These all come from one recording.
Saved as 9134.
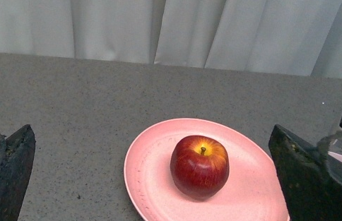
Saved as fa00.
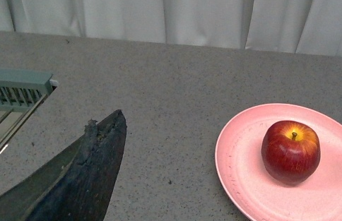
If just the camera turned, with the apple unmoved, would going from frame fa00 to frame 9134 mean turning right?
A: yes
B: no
A
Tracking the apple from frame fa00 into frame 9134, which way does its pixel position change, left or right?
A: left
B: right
A
